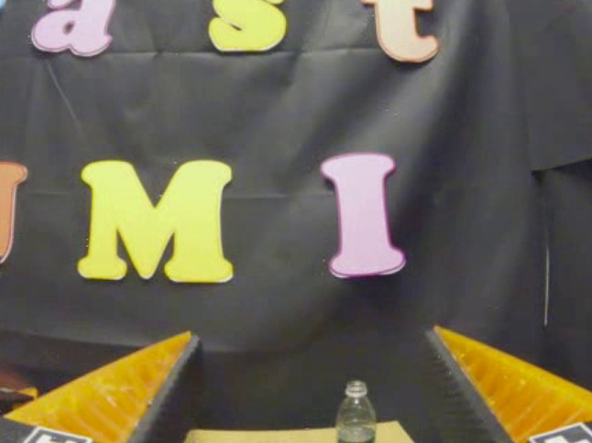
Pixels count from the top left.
Am I right that the point at (198, 24) is closer to the camera than the point at (585, 207), or not? Yes or no?
No
Give me the depth of the point at (66, 147).
960 millimeters
Work out how far the point at (444, 296) is from the camera's viewpoint.
1008 millimeters
From this vantage point, how far off is the point at (339, 342)?
977 millimeters
How far is the point at (66, 147) located from the point at (198, 24)?
503 millimeters
What's the distance from my viewpoint to the point at (87, 176)?
962 millimeters
The point at (21, 150) is how far from the camera?
929 millimeters
